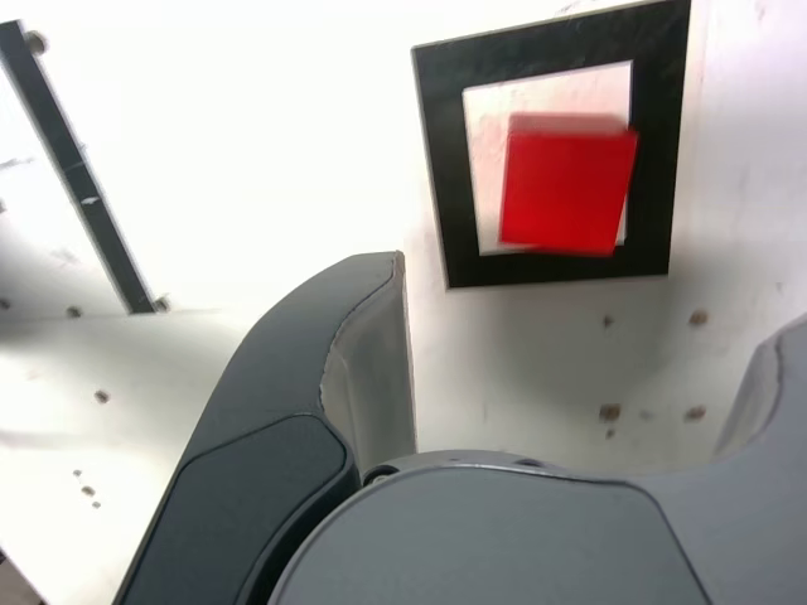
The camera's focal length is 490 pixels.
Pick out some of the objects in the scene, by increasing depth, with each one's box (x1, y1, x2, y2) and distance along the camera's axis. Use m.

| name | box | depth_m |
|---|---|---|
| red cube | [499, 113, 638, 256] | 0.162 |
| black square frame | [412, 0, 691, 287] | 0.171 |

